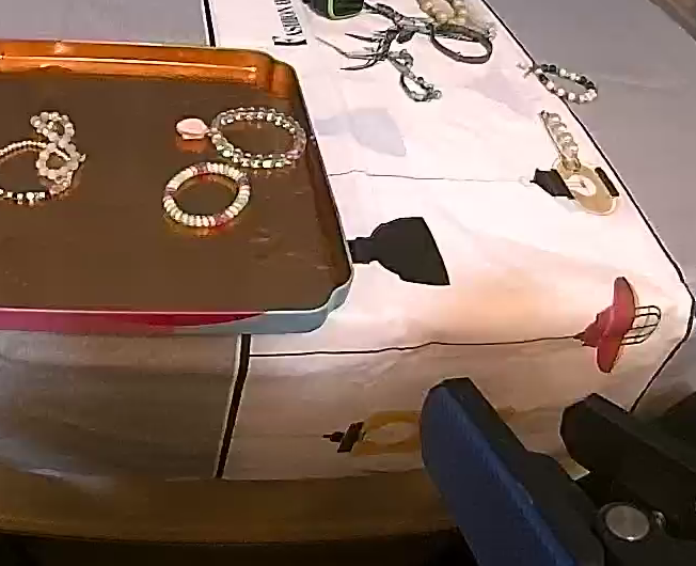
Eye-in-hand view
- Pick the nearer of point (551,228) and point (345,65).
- Point (551,228).
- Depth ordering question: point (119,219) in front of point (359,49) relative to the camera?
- Yes.
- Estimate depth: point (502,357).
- 15.6in.
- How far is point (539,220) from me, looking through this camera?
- 17.5in.
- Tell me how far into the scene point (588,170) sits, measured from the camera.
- 19.9in.
